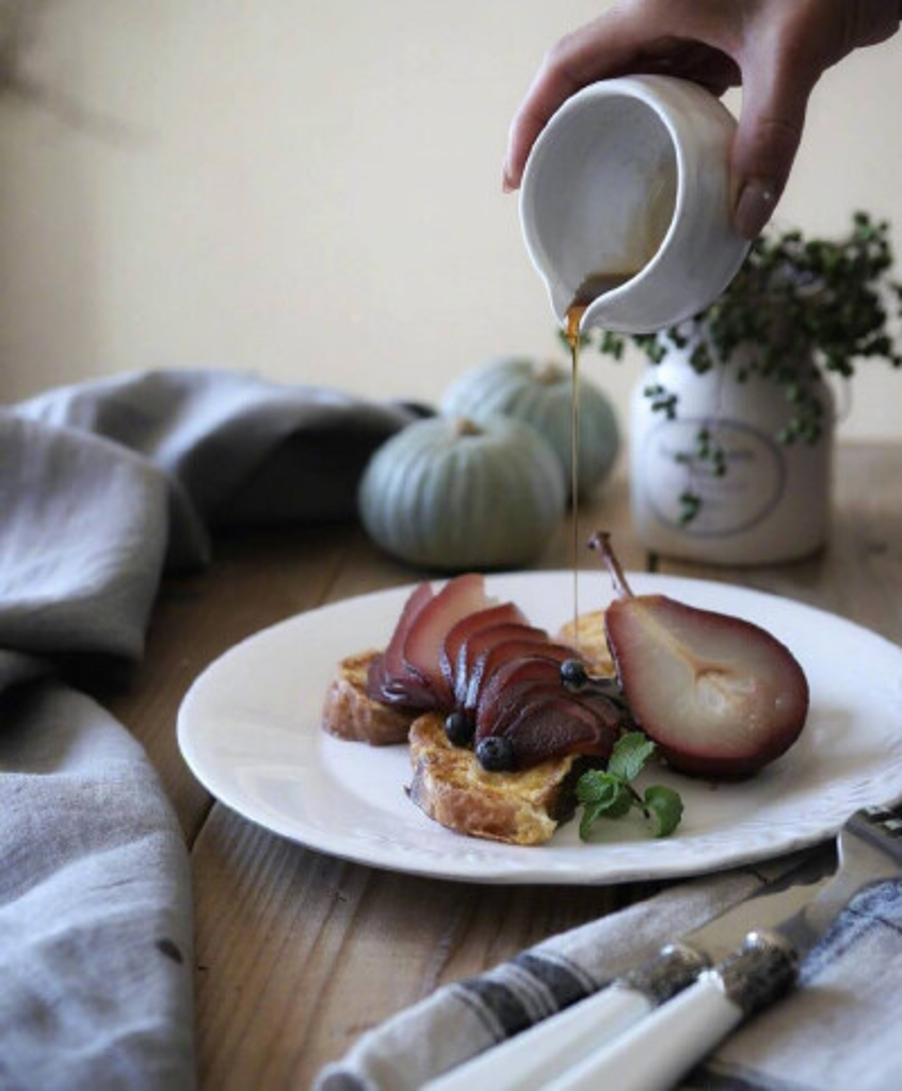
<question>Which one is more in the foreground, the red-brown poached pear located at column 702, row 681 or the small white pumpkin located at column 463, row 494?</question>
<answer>the red-brown poached pear</answer>
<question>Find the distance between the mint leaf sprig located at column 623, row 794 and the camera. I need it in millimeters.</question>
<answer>roughly 706mm</answer>
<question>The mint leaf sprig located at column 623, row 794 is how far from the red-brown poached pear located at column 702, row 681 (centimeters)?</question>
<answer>roughly 5.0cm</answer>
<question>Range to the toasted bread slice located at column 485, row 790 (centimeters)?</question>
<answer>roughly 71.0cm</answer>
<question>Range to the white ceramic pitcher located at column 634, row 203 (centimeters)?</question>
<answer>roughly 77.3cm</answer>
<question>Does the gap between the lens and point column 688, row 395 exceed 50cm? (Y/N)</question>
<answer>Y</answer>
